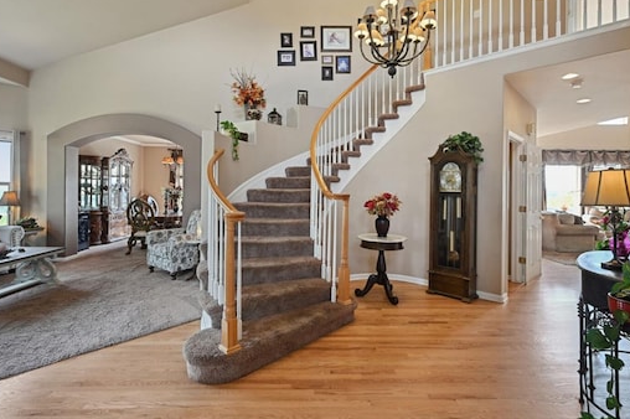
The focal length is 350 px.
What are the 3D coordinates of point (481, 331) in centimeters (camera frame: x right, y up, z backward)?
(152, -111, -323)

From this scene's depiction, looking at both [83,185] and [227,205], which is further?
[83,185]

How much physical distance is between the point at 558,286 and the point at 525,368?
109 inches

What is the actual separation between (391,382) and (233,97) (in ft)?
16.3

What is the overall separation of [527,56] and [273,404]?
415 centimetres

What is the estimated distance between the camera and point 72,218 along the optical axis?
6508 millimetres

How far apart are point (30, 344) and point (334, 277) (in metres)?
2.63

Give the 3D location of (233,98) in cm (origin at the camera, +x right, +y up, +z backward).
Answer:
(-133, 183, -571)

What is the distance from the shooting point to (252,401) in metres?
2.20

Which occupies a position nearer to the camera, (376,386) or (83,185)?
(376,386)

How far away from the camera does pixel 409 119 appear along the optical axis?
15.3ft

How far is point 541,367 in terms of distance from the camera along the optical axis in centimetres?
259

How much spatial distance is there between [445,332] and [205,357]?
207cm

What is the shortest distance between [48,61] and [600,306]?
8.09 m

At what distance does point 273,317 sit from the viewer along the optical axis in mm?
3020

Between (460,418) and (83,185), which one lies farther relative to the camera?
(83,185)

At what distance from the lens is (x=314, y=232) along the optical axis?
12.7 feet

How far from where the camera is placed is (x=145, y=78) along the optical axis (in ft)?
20.0

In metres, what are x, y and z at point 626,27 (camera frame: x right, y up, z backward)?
(2.91, 1.70, -3.18)

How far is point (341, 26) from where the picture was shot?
19.8 feet

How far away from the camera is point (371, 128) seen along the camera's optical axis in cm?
488

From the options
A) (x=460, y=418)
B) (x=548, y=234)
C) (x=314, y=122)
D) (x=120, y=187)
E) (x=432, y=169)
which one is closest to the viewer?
(x=460, y=418)

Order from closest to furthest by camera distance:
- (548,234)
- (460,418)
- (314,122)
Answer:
(460,418), (314,122), (548,234)
